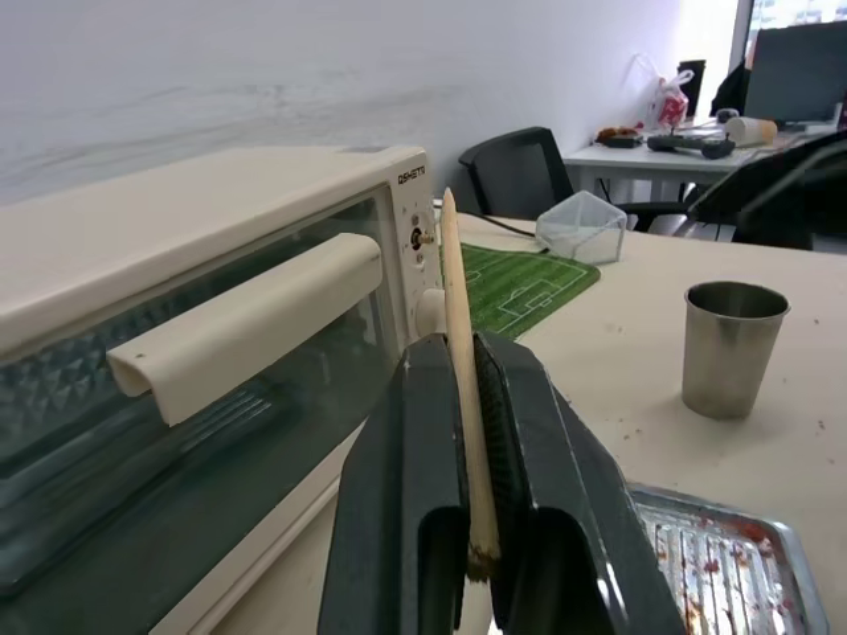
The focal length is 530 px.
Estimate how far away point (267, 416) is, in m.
0.305
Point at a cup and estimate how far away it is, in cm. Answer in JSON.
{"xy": [735, 347], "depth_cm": 33.3}
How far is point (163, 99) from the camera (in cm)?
61.4
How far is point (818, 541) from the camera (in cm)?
26.2
